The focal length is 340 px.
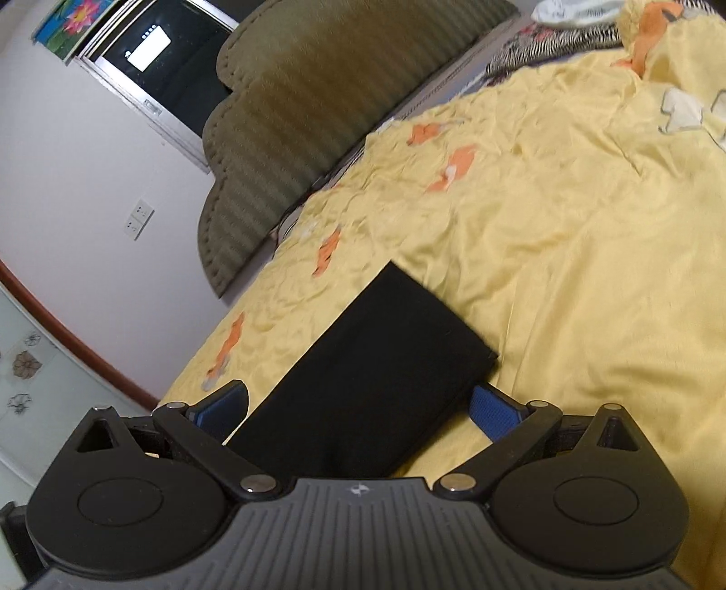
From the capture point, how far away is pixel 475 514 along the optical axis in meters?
0.048

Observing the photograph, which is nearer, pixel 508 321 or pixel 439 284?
pixel 508 321

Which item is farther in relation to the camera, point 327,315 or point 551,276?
point 327,315

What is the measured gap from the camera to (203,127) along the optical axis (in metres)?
1.160

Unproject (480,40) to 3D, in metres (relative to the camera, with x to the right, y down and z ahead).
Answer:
(0.589, -1.314, 1.205)

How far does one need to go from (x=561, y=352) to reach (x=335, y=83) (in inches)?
58.62

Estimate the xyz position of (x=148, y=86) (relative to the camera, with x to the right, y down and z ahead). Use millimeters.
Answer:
(-997, -1044, 1110)

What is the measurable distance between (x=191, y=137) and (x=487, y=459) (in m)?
1.601

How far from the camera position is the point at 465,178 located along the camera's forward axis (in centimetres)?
25.9

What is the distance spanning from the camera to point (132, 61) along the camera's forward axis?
3.446ft

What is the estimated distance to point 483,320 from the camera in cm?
16.3

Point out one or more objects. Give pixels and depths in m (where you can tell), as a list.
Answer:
- green headboard [291, 136]: 1.259 m
- white wall [91, 204]: 1.168 m
- yellow blanket [567, 272]: 0.132 m
- dark window [177, 59]
- socket [141, 215]: 1.253 m

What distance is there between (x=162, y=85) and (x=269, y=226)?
2.992 feet

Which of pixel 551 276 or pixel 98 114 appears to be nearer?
pixel 551 276

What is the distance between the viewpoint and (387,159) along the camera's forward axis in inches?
22.59

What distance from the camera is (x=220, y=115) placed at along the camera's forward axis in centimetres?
115.4

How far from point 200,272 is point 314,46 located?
1123 mm

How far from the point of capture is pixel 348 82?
1.237 meters
